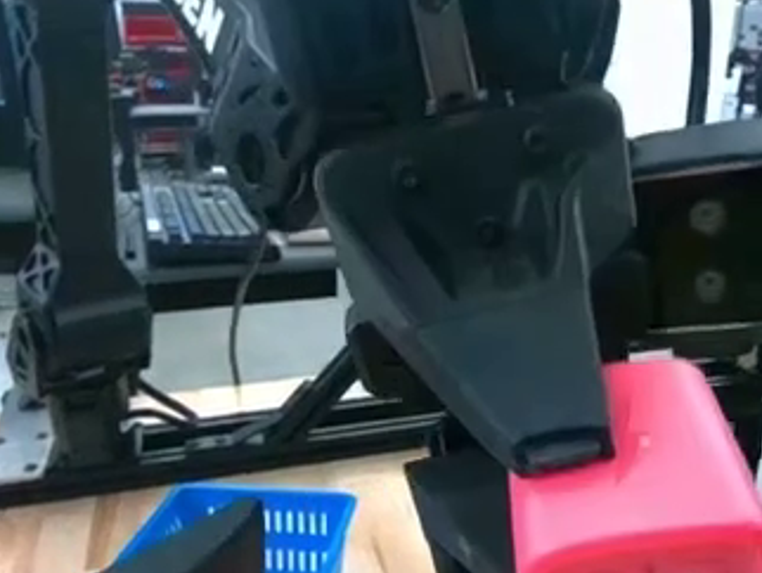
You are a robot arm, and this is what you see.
Measured at the fingertips, my distance to the pink charger block located at column 651, row 536 is 1.0 in.
